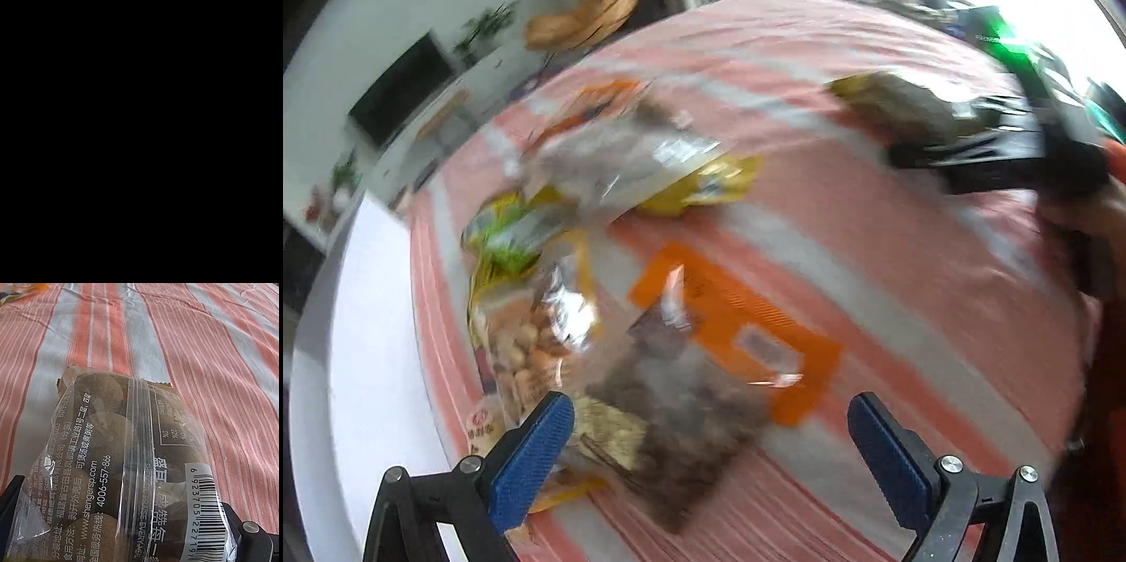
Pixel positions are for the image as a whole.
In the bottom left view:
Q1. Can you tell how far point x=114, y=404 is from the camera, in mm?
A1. 96 millimeters.

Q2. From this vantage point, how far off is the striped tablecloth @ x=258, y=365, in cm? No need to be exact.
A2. 21 centimeters.

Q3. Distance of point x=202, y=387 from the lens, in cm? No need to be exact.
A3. 18 centimeters.

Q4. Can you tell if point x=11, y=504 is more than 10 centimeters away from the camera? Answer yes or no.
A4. No.

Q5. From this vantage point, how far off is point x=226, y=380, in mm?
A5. 185 millimeters.

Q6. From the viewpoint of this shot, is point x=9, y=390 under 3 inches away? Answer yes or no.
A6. No.

